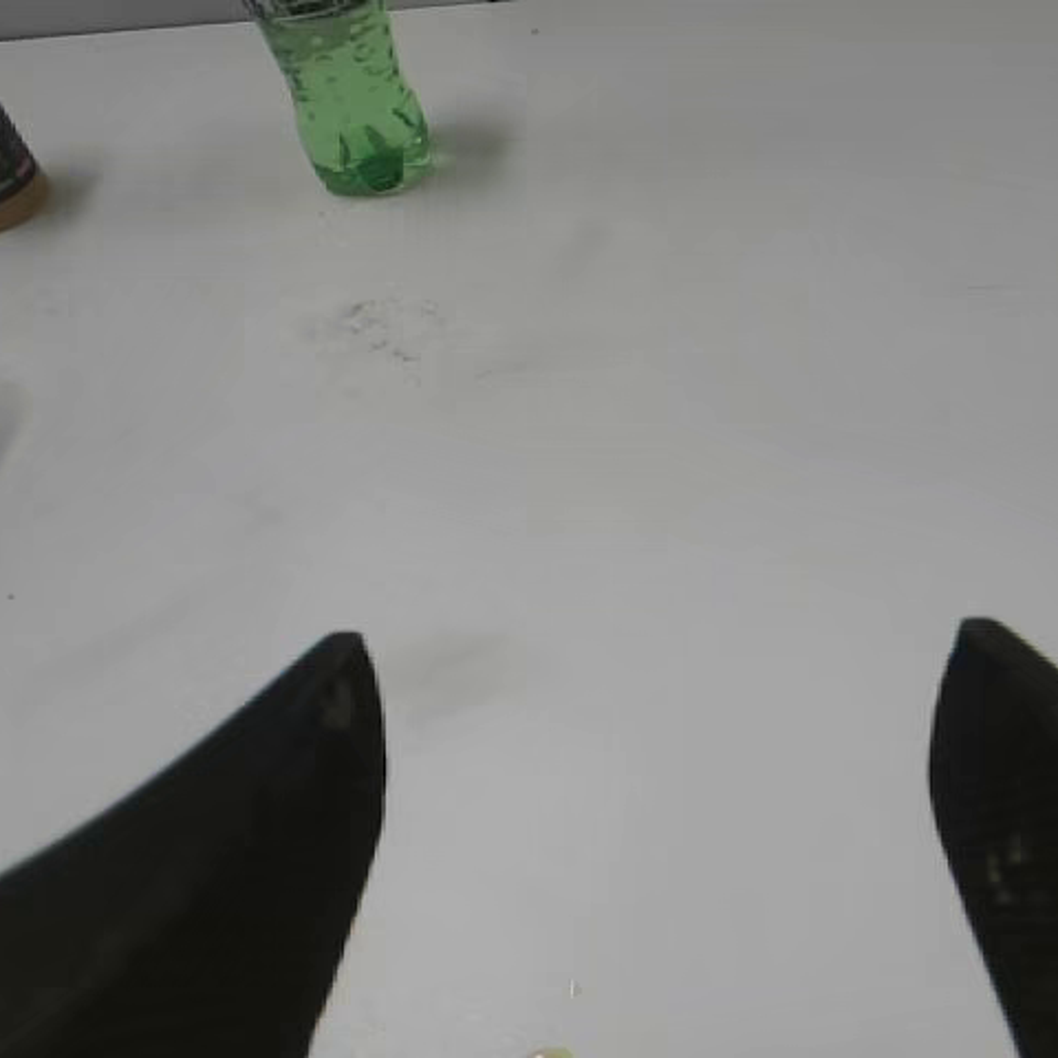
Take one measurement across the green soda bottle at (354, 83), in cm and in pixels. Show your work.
True size: about 5.0 cm
Edge pixels: (297, 106), (397, 66)
Apparent size = sqrt((397 - 297)^2 + (106 - 66)^2) = 108 px
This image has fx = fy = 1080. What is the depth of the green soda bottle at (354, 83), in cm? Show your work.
Distance = focal length * true size / apparent size = 1080 * 5.0 / 108 = 50.0 cm
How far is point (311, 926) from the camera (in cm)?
9.8
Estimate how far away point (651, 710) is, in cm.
36.8
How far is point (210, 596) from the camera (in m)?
0.405
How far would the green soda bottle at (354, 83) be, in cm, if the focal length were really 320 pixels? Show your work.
Distance = focal length * true size / apparent size = 320 * 5.0 / 108 = 14.8 cm
